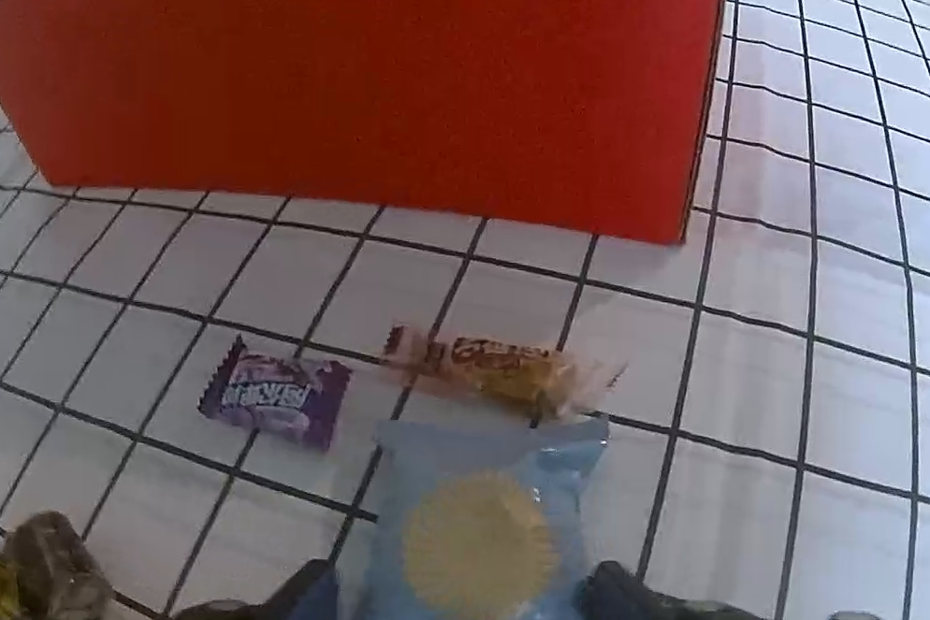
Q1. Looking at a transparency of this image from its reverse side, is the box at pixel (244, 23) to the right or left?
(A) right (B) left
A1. (A)

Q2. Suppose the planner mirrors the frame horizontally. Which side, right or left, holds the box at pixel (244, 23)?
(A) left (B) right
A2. (B)

